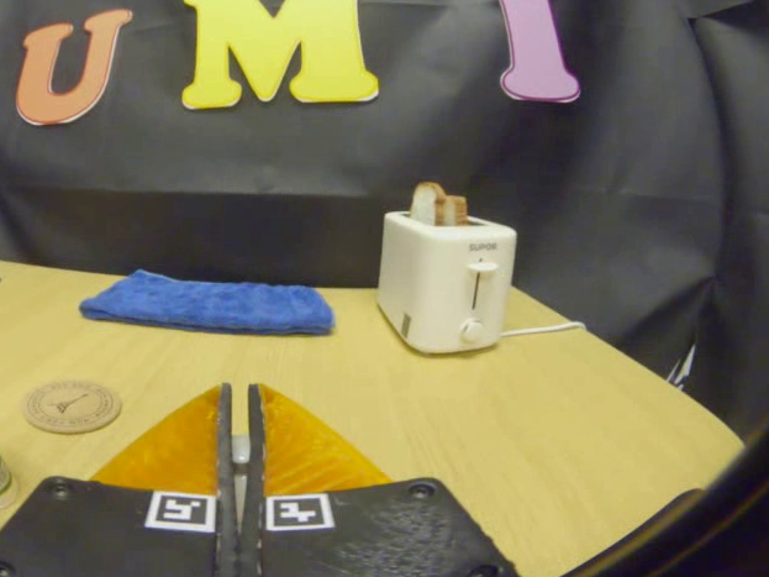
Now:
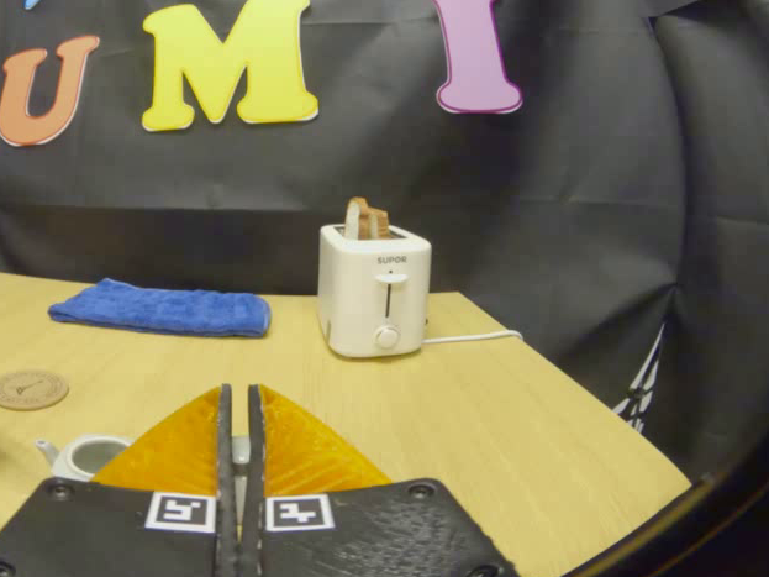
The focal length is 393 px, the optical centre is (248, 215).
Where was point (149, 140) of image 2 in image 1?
[190, 119]
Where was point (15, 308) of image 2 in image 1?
[39, 304]
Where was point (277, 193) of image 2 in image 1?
[334, 177]
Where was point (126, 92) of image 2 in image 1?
[163, 68]
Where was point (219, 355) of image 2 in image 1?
[286, 354]
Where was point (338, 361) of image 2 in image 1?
[415, 357]
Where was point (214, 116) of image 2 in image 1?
[264, 94]
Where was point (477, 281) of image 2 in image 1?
[530, 272]
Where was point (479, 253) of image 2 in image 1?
[533, 244]
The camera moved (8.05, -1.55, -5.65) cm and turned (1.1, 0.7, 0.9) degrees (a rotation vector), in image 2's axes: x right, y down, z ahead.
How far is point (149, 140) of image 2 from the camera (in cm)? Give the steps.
Same point in image 1: (190, 119)
Lens distortion: too large to triangulate
Estimated depth ≈ 74.9 cm
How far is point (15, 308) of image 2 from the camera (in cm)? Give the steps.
Same point in image 1: (39, 304)
Lens distortion: too large to triangulate
Estimated depth ≈ 60.2 cm
